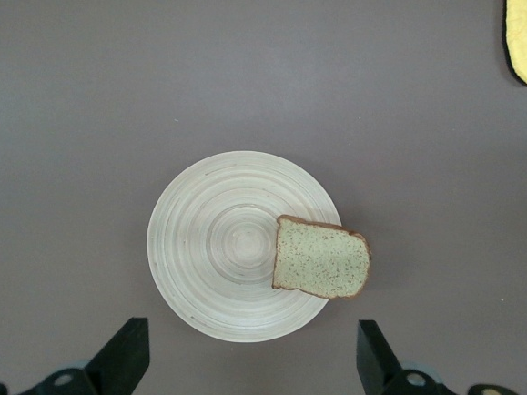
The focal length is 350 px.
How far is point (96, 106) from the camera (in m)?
0.53
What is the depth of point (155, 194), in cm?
55.6
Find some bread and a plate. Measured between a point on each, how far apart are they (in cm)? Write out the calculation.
Bread: pixel (321, 258), depth ≈ 51.7 cm
Plate: pixel (233, 285), depth ≈ 56.7 cm
Offset across the image ≈ 14.5 cm
Depth offset = 56.7 - 51.7 = 5.0 cm
Straight-line distance = sqrt(offset across the image^2 + depth offset^2) = sqrt(14.5^2 + 5.0^2) = 15.3 cm
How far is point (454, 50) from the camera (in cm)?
51.9
